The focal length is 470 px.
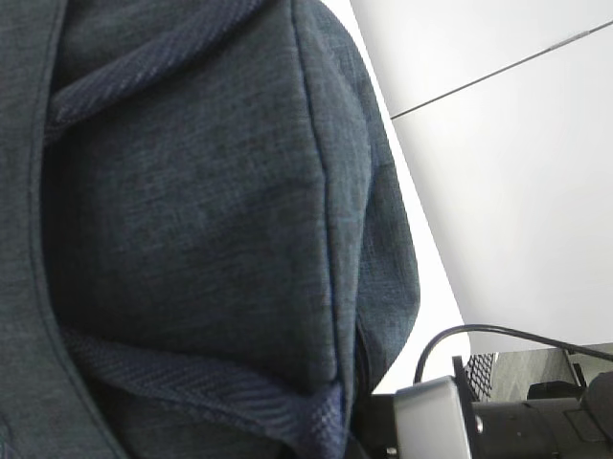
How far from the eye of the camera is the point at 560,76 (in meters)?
0.61

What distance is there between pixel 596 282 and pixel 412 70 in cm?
39.2

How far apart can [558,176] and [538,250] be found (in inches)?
4.25

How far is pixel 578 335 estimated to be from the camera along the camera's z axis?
675mm

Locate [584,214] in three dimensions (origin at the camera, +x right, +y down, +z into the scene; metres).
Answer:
(0.373, 0.001, 0.636)

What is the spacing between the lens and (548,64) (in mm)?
614

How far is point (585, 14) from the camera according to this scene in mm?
579

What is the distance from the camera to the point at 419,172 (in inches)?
28.79

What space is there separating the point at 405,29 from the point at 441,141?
17.0 centimetres

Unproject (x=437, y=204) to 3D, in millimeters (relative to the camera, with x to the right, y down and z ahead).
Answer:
(202, -15, 727)

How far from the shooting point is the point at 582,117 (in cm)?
60.9

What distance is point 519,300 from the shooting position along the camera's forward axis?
70.3cm

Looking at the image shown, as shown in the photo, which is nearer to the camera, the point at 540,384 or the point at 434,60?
the point at 434,60

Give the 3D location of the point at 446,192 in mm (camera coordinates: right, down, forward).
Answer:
(214, -32, 717)

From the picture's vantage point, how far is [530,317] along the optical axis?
2.300ft

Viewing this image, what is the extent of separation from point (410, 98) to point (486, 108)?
109mm

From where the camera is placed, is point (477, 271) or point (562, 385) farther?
point (562, 385)

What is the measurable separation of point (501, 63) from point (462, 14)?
86mm

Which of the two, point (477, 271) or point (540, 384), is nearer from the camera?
point (477, 271)

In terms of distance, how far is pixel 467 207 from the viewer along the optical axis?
2.318ft

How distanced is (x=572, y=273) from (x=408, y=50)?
39.3cm
